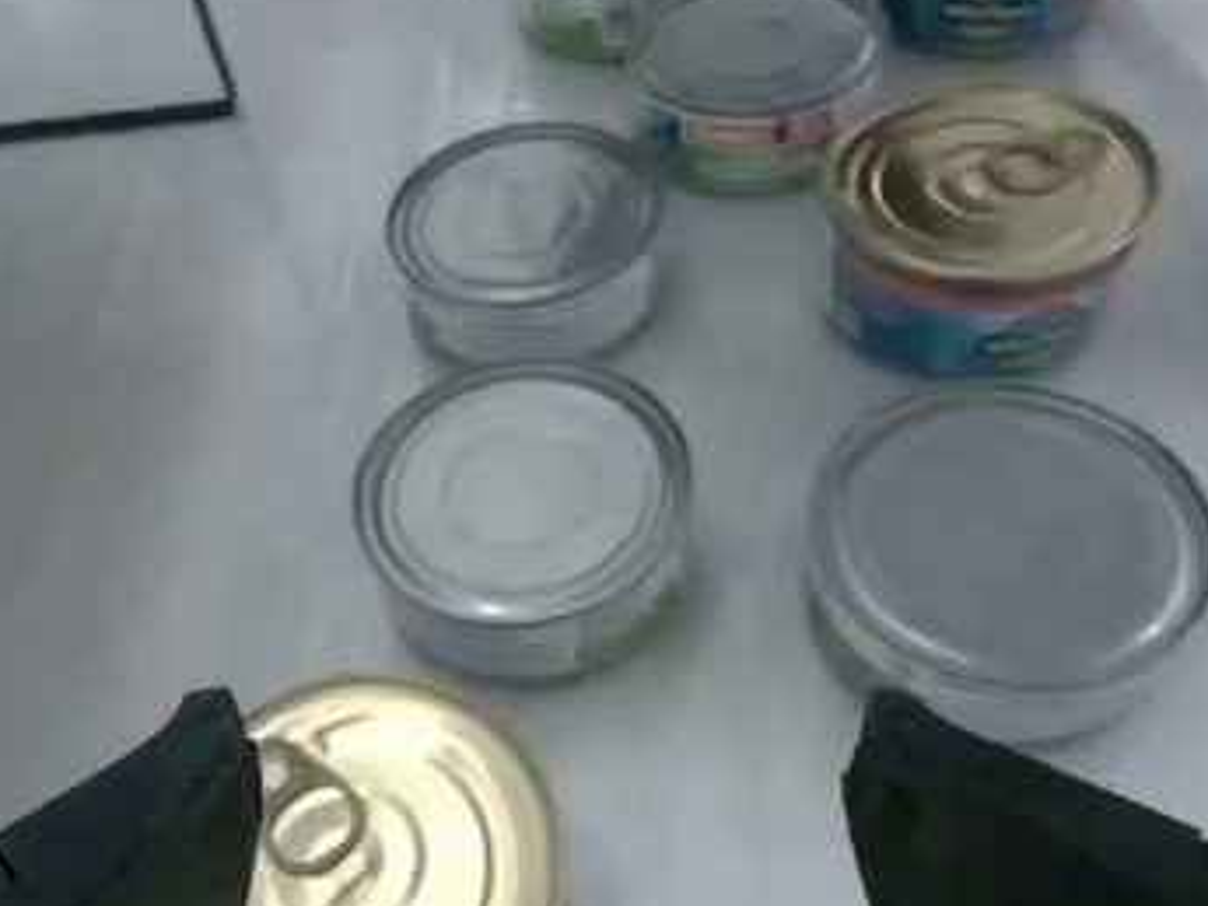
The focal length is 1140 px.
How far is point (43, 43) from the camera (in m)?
0.525
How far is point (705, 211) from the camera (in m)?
0.380
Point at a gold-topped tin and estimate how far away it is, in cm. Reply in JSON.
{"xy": [999, 176], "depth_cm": 30.4}
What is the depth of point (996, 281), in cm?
29.1
